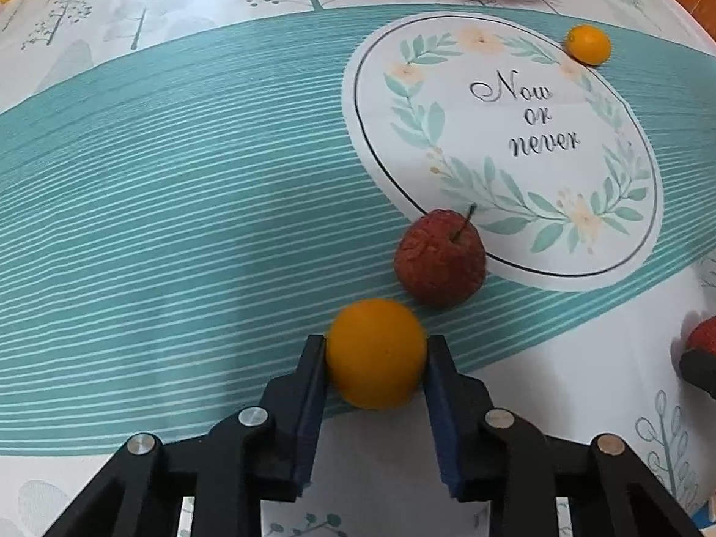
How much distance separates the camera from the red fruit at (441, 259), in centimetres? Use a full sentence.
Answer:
The distance from the camera to the red fruit at (441, 259) is 12.0 cm.
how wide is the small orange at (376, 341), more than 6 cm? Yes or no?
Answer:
no
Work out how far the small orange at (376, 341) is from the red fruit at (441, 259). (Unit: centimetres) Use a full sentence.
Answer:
The direct distance between the small orange at (376, 341) and the red fruit at (441, 259) works out to 3.6 cm.
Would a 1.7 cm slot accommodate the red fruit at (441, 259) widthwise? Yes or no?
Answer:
no
